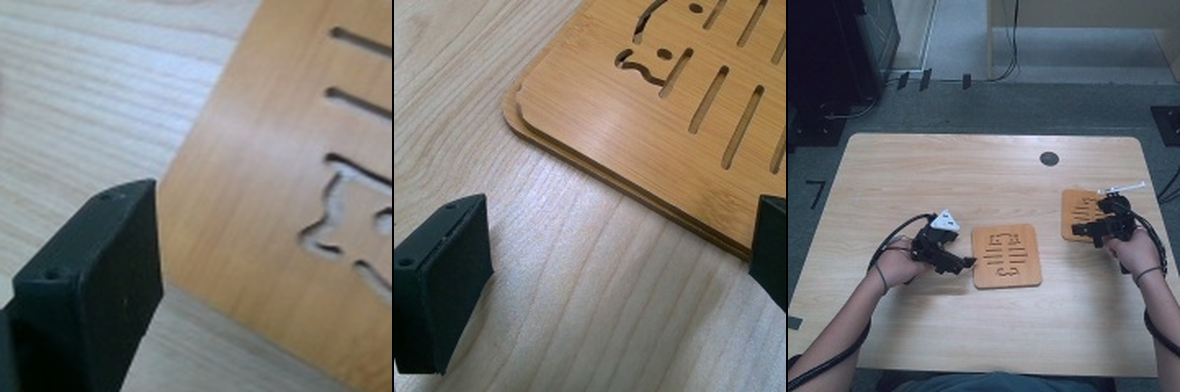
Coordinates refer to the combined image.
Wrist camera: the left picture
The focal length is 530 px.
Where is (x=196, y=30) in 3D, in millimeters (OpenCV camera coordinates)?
(0, -46, 147)

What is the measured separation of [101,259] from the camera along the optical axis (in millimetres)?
74

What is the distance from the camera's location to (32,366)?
0.072m

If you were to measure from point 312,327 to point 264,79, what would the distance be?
6.3cm

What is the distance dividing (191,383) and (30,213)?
2.55 inches

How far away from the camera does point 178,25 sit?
15.0cm

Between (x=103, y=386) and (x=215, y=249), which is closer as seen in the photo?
(x=103, y=386)

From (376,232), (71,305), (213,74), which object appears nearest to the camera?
(71,305)

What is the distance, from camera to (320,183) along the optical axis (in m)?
0.124

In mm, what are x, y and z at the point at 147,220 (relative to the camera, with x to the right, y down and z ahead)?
(-8, 4, 94)

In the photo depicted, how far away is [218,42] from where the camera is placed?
14.4 cm

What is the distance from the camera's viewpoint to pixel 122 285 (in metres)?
0.082

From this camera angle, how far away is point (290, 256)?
0.404ft

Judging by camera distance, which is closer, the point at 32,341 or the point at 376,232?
the point at 32,341

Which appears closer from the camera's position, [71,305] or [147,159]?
[71,305]

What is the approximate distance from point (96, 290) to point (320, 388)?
0.065 meters

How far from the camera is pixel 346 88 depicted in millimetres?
126

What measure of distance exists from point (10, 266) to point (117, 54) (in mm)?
65

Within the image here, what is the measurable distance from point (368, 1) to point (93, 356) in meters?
0.107

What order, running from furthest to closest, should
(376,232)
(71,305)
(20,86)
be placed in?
(20,86) > (376,232) > (71,305)

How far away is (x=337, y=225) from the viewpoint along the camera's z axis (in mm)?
120

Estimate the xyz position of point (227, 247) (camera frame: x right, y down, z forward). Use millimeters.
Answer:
(8, 12, 130)
